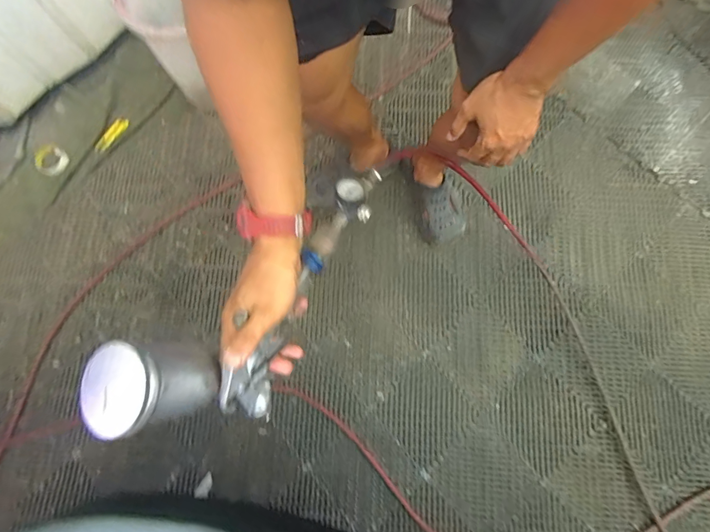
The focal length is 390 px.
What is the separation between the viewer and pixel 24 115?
1161 mm

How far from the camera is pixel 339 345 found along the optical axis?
102.6 centimetres

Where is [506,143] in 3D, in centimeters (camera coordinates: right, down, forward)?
(22.2, -18.0, 57.5)

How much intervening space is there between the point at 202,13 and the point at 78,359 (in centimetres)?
102.5

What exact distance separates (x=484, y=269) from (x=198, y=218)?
31.75 inches

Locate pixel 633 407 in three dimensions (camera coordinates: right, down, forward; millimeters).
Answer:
(684, 349, 972)

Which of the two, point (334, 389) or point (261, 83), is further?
point (334, 389)

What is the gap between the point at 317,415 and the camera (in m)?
0.983

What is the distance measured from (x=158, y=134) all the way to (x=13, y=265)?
0.534 meters

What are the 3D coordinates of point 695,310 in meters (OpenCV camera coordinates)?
(0.878, 0.114, 1.016)

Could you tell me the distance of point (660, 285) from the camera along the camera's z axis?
103.4cm

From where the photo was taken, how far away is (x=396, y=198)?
1121mm

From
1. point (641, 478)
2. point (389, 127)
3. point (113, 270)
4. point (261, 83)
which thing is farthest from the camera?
point (389, 127)

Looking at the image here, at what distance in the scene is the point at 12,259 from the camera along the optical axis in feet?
3.541

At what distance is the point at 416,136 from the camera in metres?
1.174

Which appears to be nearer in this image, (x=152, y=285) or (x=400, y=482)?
(x=400, y=482)

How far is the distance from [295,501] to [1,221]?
1.118 meters

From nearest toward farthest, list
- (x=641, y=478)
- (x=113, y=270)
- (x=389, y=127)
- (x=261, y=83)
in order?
1. (x=261, y=83)
2. (x=641, y=478)
3. (x=113, y=270)
4. (x=389, y=127)

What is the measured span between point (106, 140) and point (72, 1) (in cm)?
35.5

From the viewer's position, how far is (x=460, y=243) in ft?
3.550

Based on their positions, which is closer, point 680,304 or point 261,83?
point 261,83

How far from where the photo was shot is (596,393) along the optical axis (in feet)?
3.210

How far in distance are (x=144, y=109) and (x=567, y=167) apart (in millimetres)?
1261
